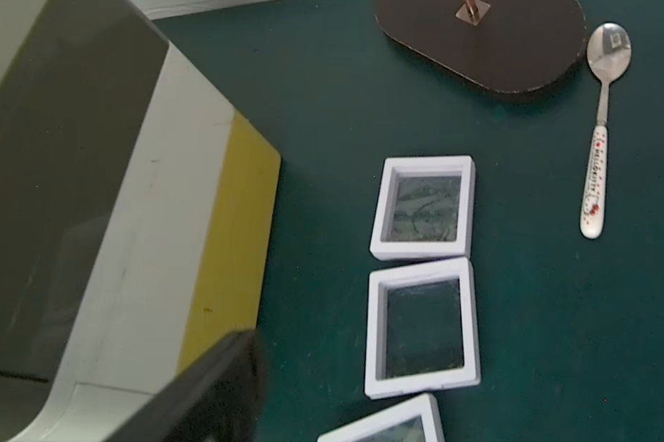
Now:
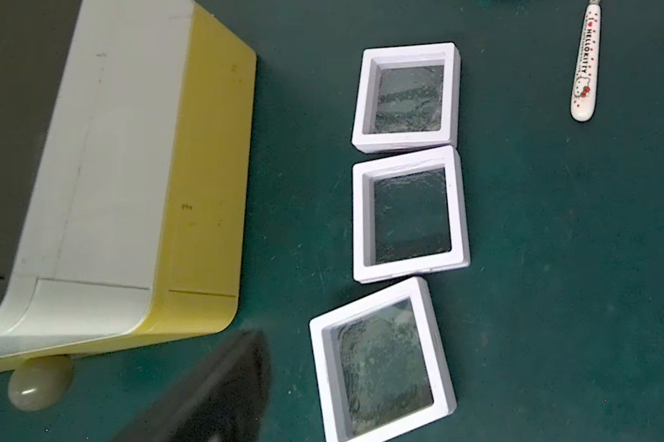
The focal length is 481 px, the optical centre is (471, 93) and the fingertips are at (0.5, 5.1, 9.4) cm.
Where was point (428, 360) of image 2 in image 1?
out of view
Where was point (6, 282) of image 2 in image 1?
[50, 386]
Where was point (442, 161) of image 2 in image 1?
[457, 272]
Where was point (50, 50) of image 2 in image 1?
[117, 158]
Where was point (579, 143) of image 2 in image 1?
[588, 260]
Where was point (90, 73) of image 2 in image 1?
[144, 179]
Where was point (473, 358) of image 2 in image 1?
out of view
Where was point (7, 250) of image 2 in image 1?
[56, 353]
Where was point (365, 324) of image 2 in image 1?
out of view
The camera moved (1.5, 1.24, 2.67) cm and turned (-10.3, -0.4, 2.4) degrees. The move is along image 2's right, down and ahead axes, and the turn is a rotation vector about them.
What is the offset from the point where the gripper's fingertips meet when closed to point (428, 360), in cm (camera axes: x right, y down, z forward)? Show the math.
Same point in image 1: out of view, so can't triangulate
Estimated depth: about 27.6 cm
Right of the camera: about -2.5 cm
Down from the camera: about 14.4 cm
Offset = (right, down, depth) - fingertips = (-2.5, 14.4, 27.6) - (0.5, 5.1, 9.4) = (-3.0, 9.3, 18.2) cm
Between the fingers? no
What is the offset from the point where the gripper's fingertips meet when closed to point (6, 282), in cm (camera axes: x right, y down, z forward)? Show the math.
Same point in image 1: (50, 386)
Lens distortion: small
With the camera's turn undone = (50, 386) rotated by (10.3, 0.4, -2.4) degrees = (102, 292)
Parallax in x = 102 - 6 = 96 px
Pixels from centre = 102 - 471 = -369 px
Depth = (focal length * move right - pixels from centre * move ahead) / parallax = (481 * 1.5 - (-369) * 2.67) / 96 = (721.5 - (-985.23)) / 96 = 1706.73 / 96 = 17.8 cm
Right of the camera: about -17.3 cm
Down from the camera: about 6.6 cm
Offset = (right, down, depth) - fingertips = (-17.3, 6.6, 17.8) - (0.5, 5.1, 9.4) = (-17.8, 1.5, 8.4) cm
Between the fingers? no
